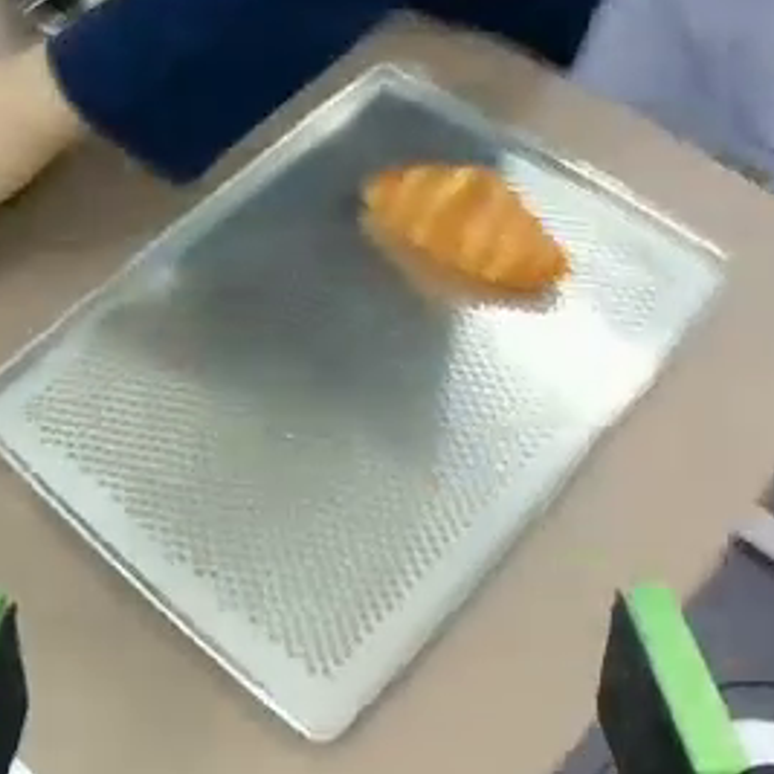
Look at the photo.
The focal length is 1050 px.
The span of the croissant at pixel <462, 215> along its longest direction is 5.4 inches.
